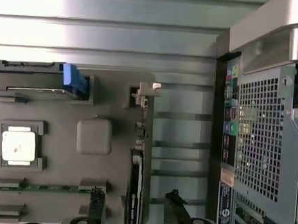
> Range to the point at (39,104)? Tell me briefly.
From the viewpoint of this photo, the point at (39,104) is 34.9 cm away.
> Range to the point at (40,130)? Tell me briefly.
From the viewpoint of this photo, the point at (40,130) is 34.0 cm away.
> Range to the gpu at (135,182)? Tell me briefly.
From the viewpoint of this photo, the gpu at (135,182) is 29.2 cm away.
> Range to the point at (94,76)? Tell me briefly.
From the viewpoint of this photo, the point at (94,76) is 32.7 cm away.
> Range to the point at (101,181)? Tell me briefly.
From the viewpoint of this photo, the point at (101,181) is 36.2 cm away.
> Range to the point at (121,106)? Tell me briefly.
From the viewpoint of this photo, the point at (121,106) is 36.4 cm away.
